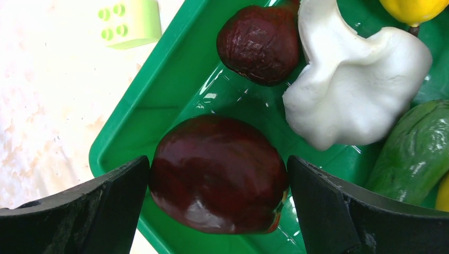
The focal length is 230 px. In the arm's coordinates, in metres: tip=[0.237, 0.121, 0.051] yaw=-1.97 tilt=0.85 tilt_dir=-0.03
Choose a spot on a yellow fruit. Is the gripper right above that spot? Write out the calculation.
Yellow fruit: pixel (413, 11)
Where the gripper would land: (218, 160)
Offset right in the image: about 0.101 m
Offset up in the image: about 0.084 m
Image right, in the arm's axes = (cos(yaw), sin(yaw)) = (cos(-1.97), sin(-1.97)) = (-0.389, -0.921)
Image up, in the arm's axes = (-sin(yaw), cos(yaw)) = (0.921, -0.389)
Move = offset right * image right + offset up * image up = 0.101 * (-0.389, -0.921) + 0.084 * (0.921, -0.389) = (0.038, -0.126) m
New position = tip + move = (0.237, 0.121) + (0.038, -0.126) = (0.275, -0.005) m
Length of the move = sqrt(0.038^2 + (-0.126)^2) = 0.132 m
Lined up (within 0.02 m)? 0.132 >= 0.02, so no
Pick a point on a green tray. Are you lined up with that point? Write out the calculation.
Green tray: pixel (184, 87)
Where the gripper would land: (218, 160)
Offset right in the image: about -0.031 m
Offset up in the image: about 0.049 m
Image right, in the arm's axes = (cos(yaw), sin(yaw)) = (cos(-1.97), sin(-1.97)) = (-0.389, -0.921)
Image up, in the arm's axes = (-sin(yaw), cos(yaw)) = (0.921, -0.389)
Move = offset right * image right + offset up * image up = -0.031 * (-0.389, -0.921) + 0.049 * (0.921, -0.389) = (0.057, 0.009) m
New position = tip + move = (0.237, 0.121) + (0.057, 0.009) = (0.294, 0.130) m
Length of the move = sqrt(0.057^2 + 0.009^2) = 0.058 m
Lined up (within 0.02 m)? 0.058 >= 0.02, so no
